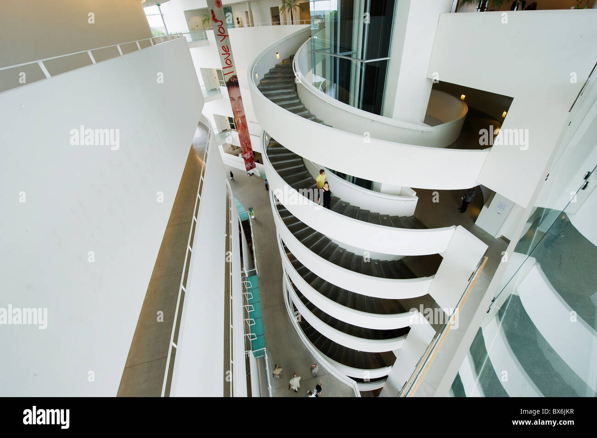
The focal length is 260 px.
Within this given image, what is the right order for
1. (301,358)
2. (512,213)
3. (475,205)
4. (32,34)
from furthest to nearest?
(301,358)
(475,205)
(512,213)
(32,34)

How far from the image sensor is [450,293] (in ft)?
23.1

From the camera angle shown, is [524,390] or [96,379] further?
[96,379]

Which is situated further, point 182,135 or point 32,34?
point 182,135

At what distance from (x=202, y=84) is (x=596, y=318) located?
25492 millimetres

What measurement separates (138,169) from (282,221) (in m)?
4.96

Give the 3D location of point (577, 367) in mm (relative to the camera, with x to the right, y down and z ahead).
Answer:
(2285, 1215, 2119)

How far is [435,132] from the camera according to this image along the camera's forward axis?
21.3 feet

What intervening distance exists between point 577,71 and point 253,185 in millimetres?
20165

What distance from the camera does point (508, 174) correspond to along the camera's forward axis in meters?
4.94

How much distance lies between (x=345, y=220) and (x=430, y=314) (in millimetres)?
4956

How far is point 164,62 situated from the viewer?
6633 mm

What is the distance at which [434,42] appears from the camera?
19.3 feet

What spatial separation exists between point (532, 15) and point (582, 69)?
3.64 feet

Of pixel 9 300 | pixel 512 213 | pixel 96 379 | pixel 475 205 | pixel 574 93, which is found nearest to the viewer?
pixel 9 300

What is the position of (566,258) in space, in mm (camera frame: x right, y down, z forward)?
(2882, 423, 2793)

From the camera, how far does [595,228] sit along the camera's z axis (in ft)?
8.69

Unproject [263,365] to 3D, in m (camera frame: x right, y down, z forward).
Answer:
(-1.63, 6.89, 12.22)

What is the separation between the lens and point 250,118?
20609 mm

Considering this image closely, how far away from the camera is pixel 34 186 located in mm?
2434

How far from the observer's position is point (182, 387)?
4574mm

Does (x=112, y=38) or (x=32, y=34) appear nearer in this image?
(x=32, y=34)

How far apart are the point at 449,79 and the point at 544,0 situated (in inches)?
127
